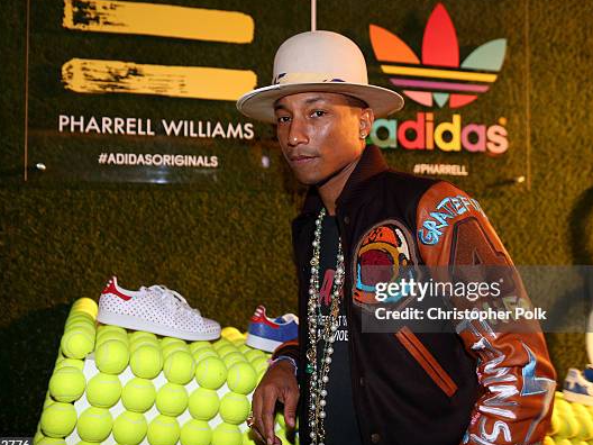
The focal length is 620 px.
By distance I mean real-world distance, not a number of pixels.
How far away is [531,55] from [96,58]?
245cm

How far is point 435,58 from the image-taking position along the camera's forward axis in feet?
11.2

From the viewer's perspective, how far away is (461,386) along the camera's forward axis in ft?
4.75

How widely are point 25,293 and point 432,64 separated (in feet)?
7.92

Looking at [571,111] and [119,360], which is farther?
[571,111]

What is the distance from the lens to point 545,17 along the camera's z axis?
3662mm

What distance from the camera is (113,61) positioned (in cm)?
304

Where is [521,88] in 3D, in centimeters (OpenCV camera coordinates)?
(131, -78, 358)

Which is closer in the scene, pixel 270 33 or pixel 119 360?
pixel 119 360

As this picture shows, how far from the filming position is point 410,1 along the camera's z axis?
3.42m

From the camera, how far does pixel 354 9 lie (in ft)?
10.9

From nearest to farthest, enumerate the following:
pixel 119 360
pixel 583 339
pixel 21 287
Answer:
pixel 119 360
pixel 21 287
pixel 583 339

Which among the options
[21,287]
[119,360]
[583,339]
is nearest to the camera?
[119,360]

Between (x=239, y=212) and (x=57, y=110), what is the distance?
1.01 meters

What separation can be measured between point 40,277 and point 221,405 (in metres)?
1.40

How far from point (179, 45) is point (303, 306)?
1814 millimetres

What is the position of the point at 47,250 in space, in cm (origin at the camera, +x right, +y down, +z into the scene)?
(-119, 13, 297)

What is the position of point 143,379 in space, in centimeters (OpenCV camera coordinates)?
(-48, 49, 195)

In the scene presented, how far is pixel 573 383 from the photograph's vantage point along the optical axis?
2812 millimetres

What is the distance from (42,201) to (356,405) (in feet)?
6.82

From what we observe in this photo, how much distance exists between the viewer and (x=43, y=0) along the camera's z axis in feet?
9.71

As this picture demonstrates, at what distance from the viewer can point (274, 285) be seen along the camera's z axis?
326 cm

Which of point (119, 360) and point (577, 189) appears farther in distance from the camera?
point (577, 189)
